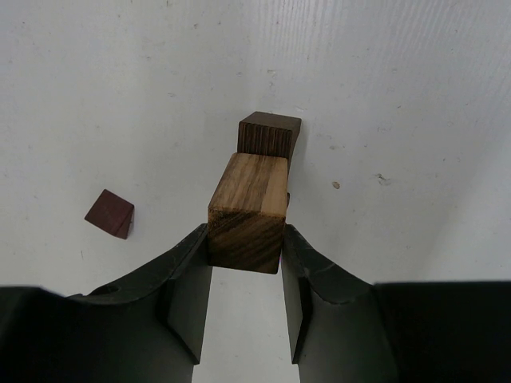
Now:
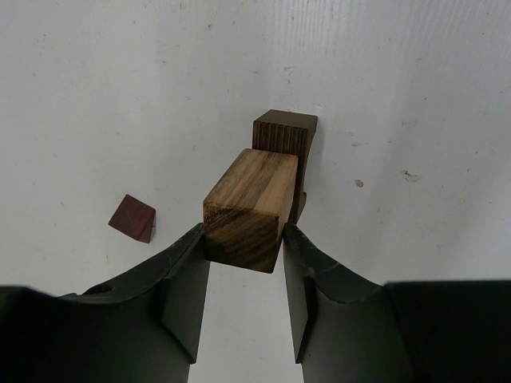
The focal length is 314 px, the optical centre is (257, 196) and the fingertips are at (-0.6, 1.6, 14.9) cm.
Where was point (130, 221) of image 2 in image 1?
[107, 216]
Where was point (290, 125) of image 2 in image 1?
[274, 127]
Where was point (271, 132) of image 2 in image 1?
[256, 132]
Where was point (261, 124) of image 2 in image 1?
[247, 124]
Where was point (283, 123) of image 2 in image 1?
[267, 124]
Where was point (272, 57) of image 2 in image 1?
[256, 59]
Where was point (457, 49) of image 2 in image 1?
[428, 62]
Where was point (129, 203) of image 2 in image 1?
[107, 198]
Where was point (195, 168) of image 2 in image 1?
[176, 165]
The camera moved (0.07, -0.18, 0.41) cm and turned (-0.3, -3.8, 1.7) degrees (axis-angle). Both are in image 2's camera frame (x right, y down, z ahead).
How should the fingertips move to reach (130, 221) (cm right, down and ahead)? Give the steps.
Same point in image 1: (107, 216)
Lens distortion: small
With the camera's turn undone = (107, 216) rotated by (0.3, 3.8, -1.7) degrees = (132, 218)
Disparity in y = 218 − 221 = -3 px, too small to triangulate
Depth by eye ≈ 25.5 cm
Right of the camera = (x − centre x) × depth / focal length = (130 − 257) × 25.5 / 314 = -10.3 cm
Down from the camera = (y − centre y) × depth / focal length = (221 − 196) × 25.5 / 314 = 2.0 cm
From the fingertips = (right, down, depth) − fingertips = (-10.3, 2.0, 25.5) − (-0.6, 1.6, 14.9) = (-9.7, 0.4, 10.6) cm
Between the fingers? no
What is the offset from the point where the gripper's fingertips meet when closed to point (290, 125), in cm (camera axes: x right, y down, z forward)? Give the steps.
Same point in image 1: (274, 127)
Lens distortion: small
With the camera's turn undone = (274, 127) rotated by (0.3, 3.8, -1.7) degrees = (293, 124)
Disparity in x = 293 − 290 = 3 px, too small to triangulate
Depth by eye ≈ 15.8 cm
Right of the camera = (x − centre x) × depth / focal length = (290 − 257) × 15.8 / 314 = 1.7 cm
Down from the camera = (y − centre y) × depth / focal length = (125 − 196) × 15.8 / 314 = -3.6 cm
From the fingertips = (right, down, depth) − fingertips = (1.7, -3.6, 15.8) − (-0.6, 1.6, 14.9) = (2.3, -5.2, 0.9) cm
Between the fingers? no
